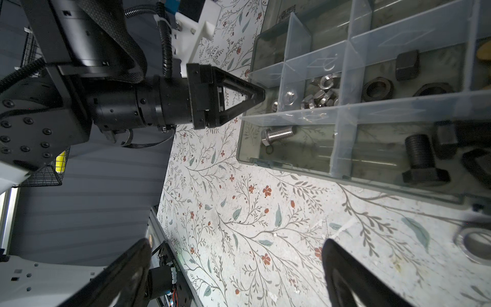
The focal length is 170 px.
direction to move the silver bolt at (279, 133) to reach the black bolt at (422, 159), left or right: right
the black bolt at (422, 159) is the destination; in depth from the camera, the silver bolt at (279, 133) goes closer
